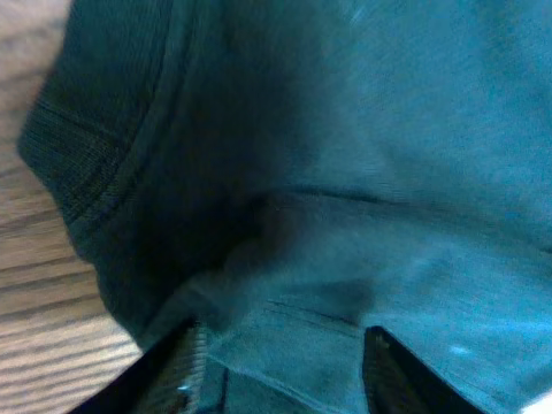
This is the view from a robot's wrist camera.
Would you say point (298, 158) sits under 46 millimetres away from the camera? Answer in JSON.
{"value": false}

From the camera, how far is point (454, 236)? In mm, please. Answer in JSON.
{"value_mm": 106}

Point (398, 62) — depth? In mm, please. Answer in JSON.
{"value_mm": 89}

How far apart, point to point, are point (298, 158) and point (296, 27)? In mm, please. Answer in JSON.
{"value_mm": 30}

